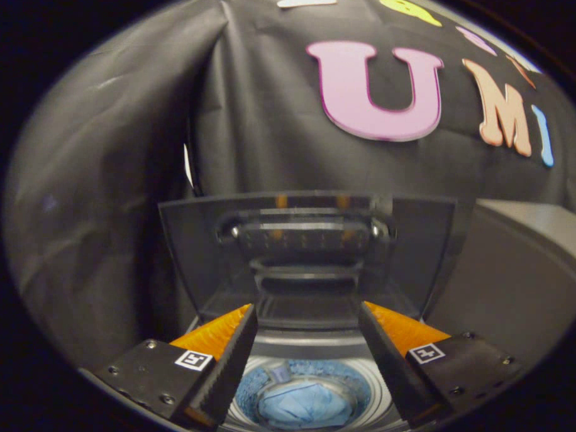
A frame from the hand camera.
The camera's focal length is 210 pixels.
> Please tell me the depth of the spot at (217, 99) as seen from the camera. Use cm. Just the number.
36.7
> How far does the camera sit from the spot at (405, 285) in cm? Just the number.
23.2
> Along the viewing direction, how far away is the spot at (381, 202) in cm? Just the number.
19.8
